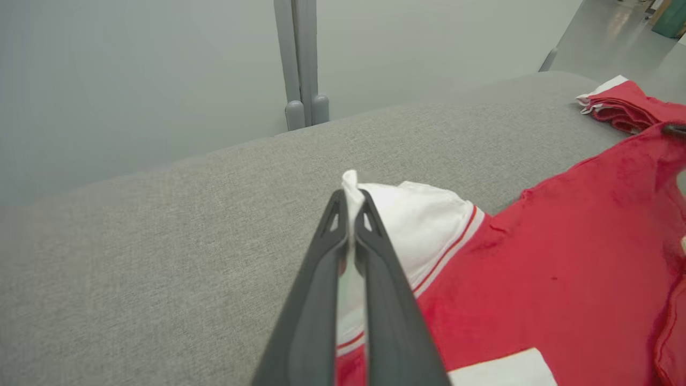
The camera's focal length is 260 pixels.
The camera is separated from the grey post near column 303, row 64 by 54.8cm.
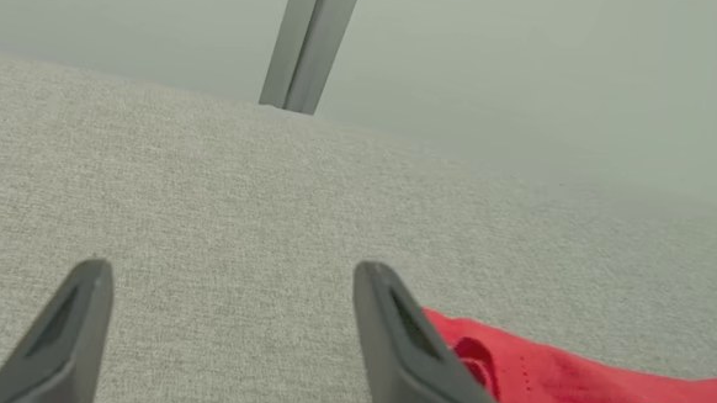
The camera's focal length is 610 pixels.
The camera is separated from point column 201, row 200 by 29.8cm.
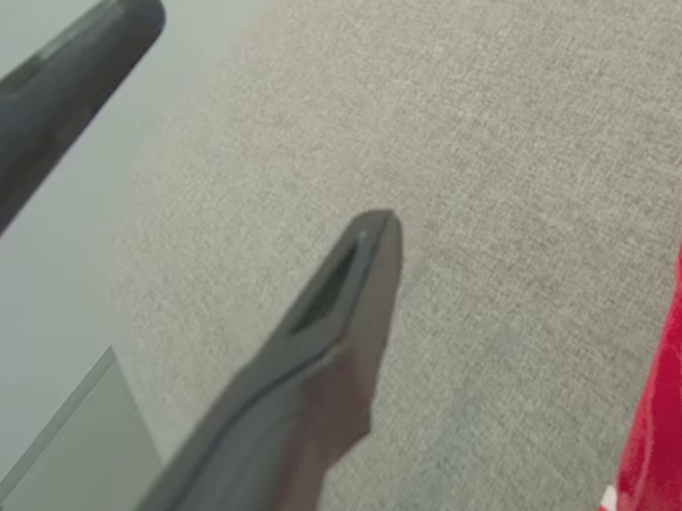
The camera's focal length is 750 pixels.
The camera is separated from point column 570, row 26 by 24.9cm.
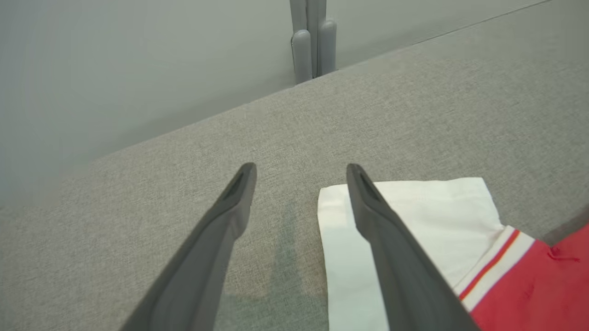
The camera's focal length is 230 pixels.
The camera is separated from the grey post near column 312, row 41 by 50.0cm.
